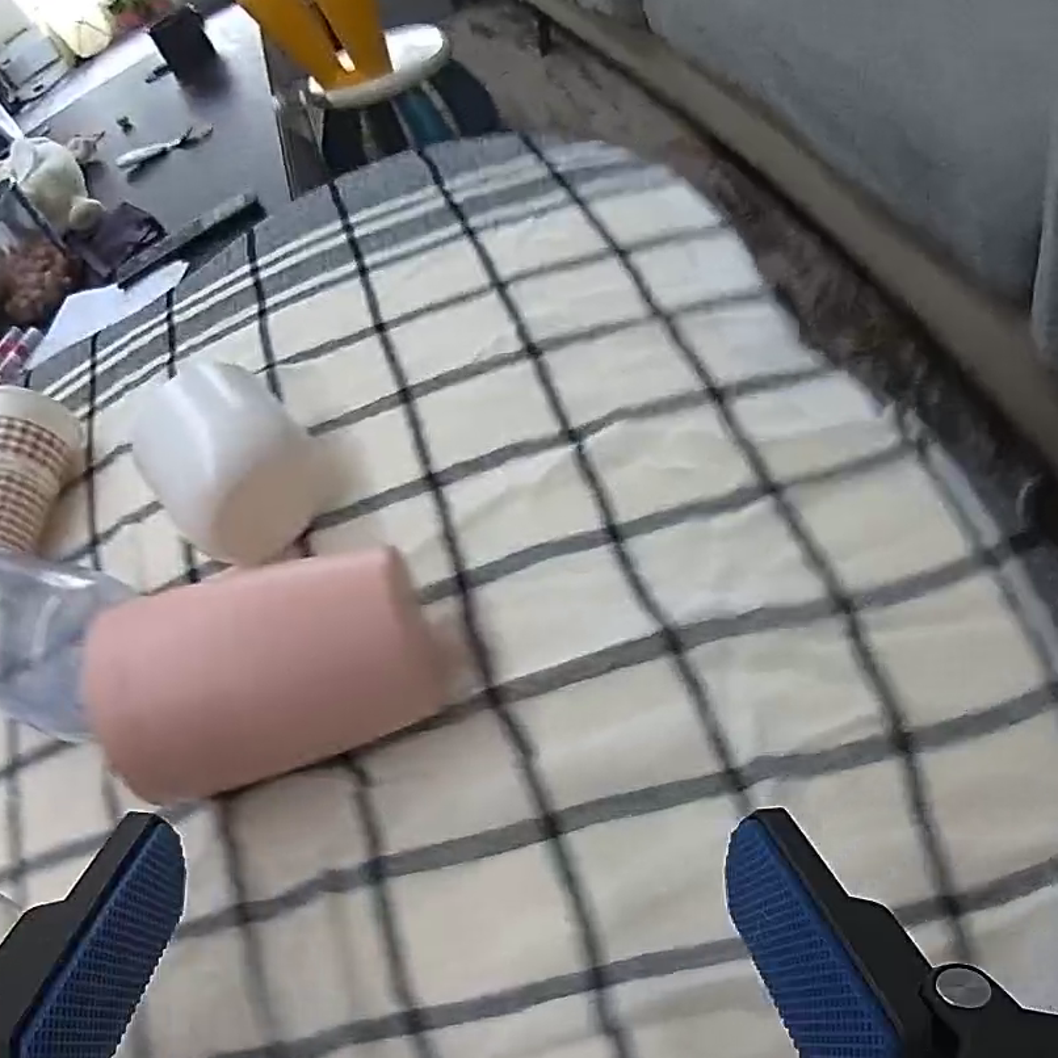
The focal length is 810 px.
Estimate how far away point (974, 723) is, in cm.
21.3
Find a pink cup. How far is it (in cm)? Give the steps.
Position in the image: (242, 677)
Endpoints: (229, 571), (288, 769)
Size in pixels = √((288 - 229)² + (769 - 571)²) = 207 px
Actual size ≈ 6.7 cm
Distance = focal length × actual size / size in pixels = 810 × 6.7 / 207 = 26.2 cm
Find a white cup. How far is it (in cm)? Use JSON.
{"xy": [227, 458], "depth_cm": 29.9}
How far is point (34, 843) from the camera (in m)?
0.310
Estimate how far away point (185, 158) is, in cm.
83.8
